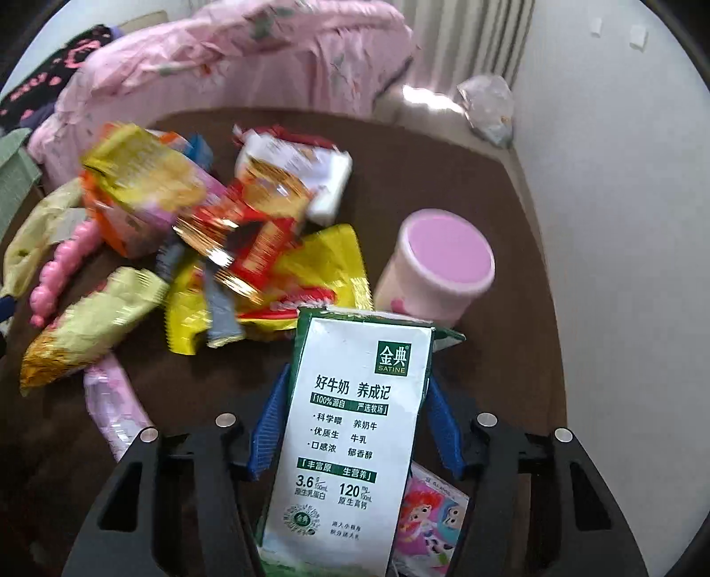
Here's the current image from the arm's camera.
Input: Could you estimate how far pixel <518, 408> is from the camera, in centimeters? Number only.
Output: 14.9
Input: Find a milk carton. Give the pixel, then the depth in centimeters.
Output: <351, 444>, 8.5 cm
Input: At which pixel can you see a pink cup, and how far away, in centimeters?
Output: <437, 266>, 11.4 cm
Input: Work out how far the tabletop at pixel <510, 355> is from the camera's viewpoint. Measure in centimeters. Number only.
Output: 16.9
